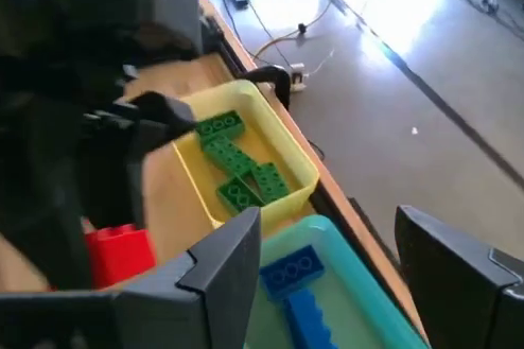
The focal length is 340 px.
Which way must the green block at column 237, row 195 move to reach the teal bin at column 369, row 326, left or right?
Right
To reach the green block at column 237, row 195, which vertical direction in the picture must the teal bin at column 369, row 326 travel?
Up
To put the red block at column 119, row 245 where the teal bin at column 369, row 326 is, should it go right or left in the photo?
Right
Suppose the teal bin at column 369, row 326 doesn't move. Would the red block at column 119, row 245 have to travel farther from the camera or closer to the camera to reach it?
Farther
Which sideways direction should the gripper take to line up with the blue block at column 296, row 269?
Left
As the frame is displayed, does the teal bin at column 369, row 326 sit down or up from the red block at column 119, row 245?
Down
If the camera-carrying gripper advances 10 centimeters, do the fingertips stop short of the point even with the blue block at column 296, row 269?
Yes
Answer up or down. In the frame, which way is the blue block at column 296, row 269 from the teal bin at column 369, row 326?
Up
